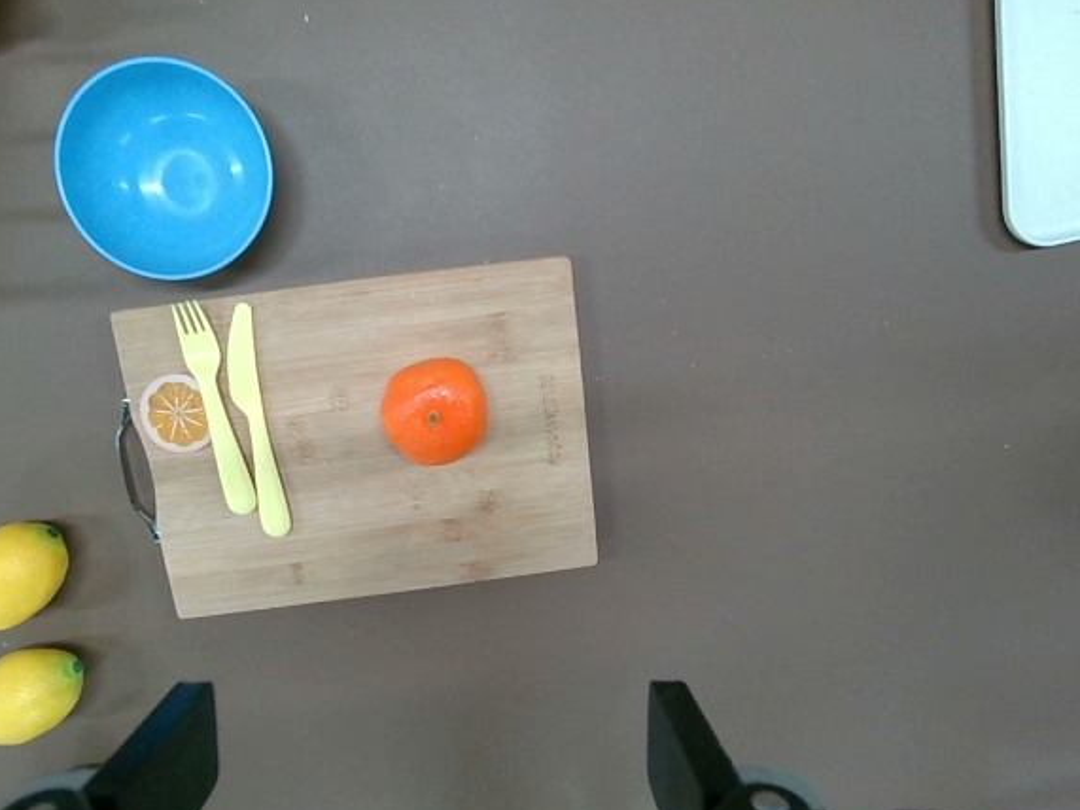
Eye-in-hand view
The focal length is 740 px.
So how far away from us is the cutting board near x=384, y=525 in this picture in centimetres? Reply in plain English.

About 55.5 cm from the camera.

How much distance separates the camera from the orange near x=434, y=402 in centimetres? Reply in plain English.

48.2 cm, roughly.

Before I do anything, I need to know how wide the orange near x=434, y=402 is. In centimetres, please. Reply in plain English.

6.9 cm or so.

